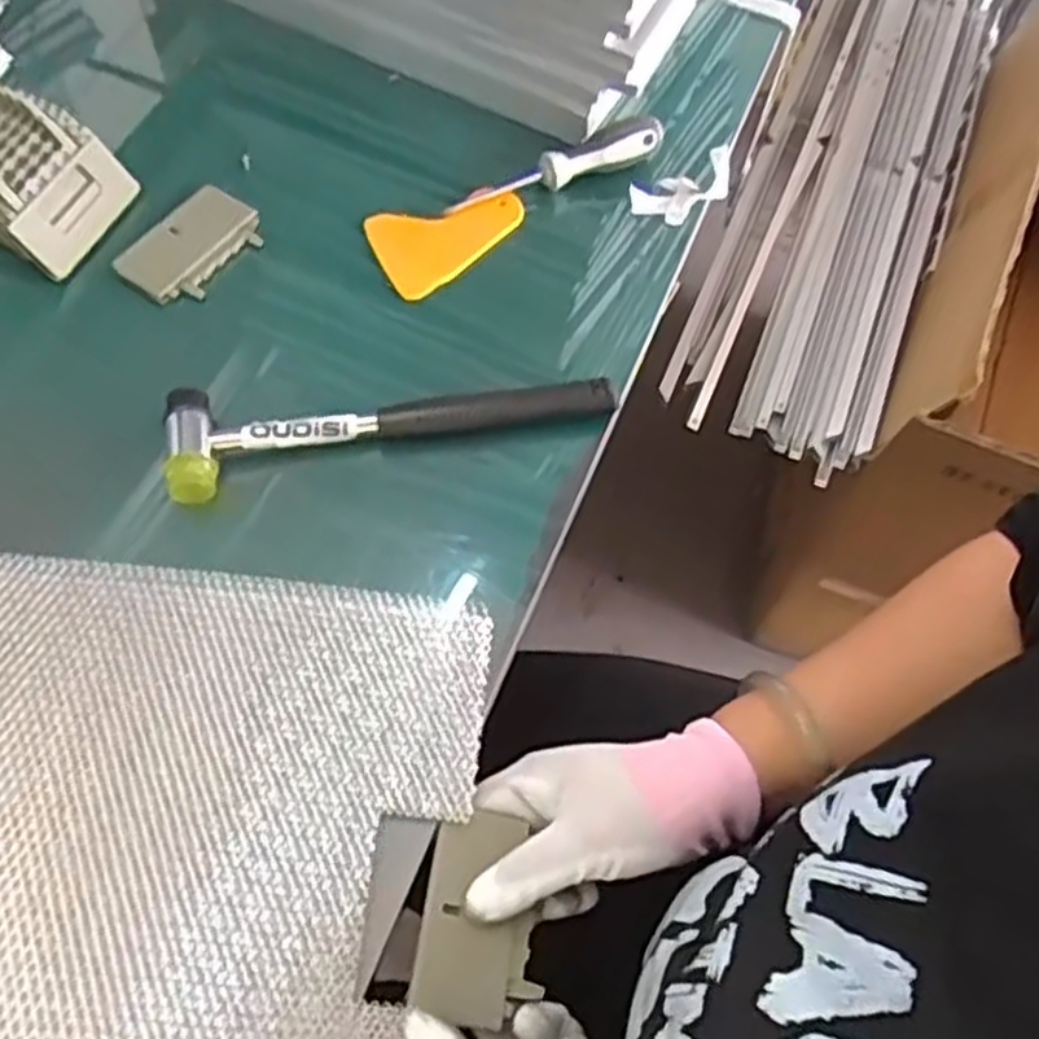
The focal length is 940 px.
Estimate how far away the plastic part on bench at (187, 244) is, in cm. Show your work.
Edge pixels: (141, 292), (246, 204)
Real size ≈ 8.4 cm
Apparent size = √((246 - 141)² + (292 - 204)²) = 137 px
Distance from the camera = focal length × real size / apparent size = 940 × 8.4 / 137 = 57.6 cm
